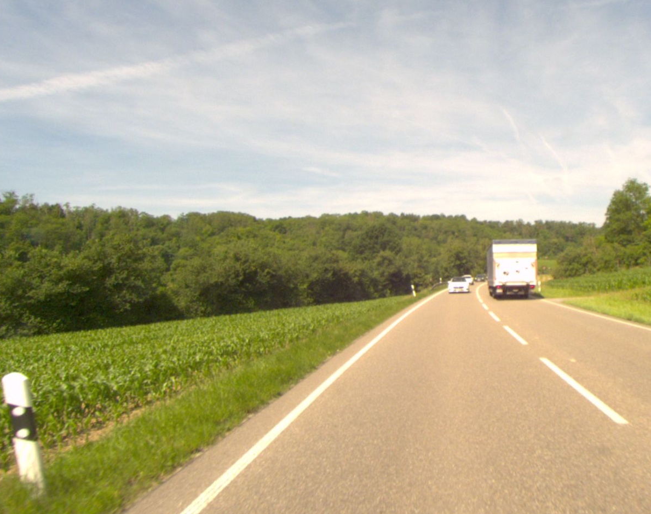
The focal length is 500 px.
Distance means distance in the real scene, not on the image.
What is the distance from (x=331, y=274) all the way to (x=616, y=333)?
68806mm

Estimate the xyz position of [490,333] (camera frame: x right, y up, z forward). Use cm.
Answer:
(480, -216, 1358)

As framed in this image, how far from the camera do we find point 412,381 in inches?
308

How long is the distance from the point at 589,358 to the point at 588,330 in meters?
4.63

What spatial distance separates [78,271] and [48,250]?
3.24 meters

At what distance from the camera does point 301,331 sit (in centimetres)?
2096

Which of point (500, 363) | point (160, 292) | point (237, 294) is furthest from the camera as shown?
point (237, 294)

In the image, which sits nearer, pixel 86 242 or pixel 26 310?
pixel 26 310

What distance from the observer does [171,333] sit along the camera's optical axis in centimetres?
2671

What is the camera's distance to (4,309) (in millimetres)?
51597

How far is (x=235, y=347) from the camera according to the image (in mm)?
16480

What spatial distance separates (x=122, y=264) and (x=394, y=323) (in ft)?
145

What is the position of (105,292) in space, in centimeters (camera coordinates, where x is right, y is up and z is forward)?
(-2100, -367, 5643)

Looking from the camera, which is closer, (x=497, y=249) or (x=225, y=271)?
(x=497, y=249)

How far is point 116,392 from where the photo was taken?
9.95 m

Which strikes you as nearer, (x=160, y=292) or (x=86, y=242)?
(x=86, y=242)

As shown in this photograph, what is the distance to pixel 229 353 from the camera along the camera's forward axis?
14404 mm

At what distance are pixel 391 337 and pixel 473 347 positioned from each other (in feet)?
10.7

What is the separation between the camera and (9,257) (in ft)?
176

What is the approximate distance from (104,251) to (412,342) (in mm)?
52746

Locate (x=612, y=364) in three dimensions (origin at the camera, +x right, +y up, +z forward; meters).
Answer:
(5.14, -1.91, 7.94)

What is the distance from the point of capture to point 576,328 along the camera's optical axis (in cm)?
1331

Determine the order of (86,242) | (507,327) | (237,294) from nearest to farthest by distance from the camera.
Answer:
(507,327)
(86,242)
(237,294)
